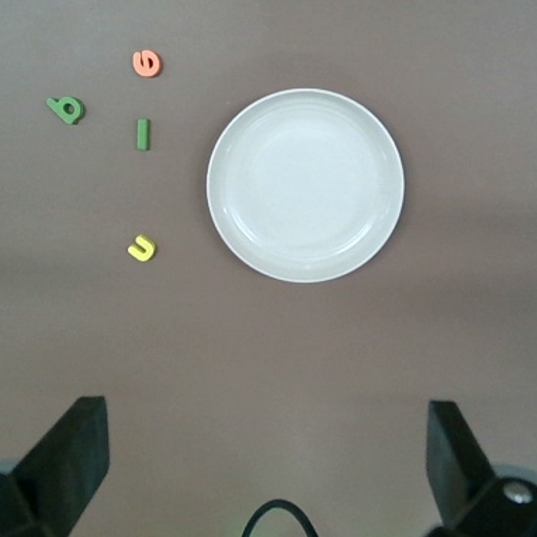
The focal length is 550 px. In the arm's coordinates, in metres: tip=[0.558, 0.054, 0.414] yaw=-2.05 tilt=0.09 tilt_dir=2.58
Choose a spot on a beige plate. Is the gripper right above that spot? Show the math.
Beige plate: at (305, 186)
Where the gripper would land: (296, 189)
Error right in the picture ≈ 0.008 m
Error up in the picture ≈ 0.003 m
Picture right, in the arm's axes = (cos(yaw), sin(yaw)) = (cos(-2.05), sin(-2.05)) = (-0.461, -0.887)
Picture up, in the arm's axes = (-sin(yaw), cos(yaw)) = (0.887, -0.461)
Move = error right · picture right + error up · picture up = 0.008 · (-0.461, -0.887) + 0.003 · (0.887, -0.461) = (-0.001, -0.008) m
Goal = tip + move = (0.558, 0.054) + (-0.001, -0.008) = (0.557, 0.046) m
Length of the move = √((-0.001)² + (-0.008)²) = 0.008 m
Lined up (within 0.02 m)? 0.008 < 0.02, so yes
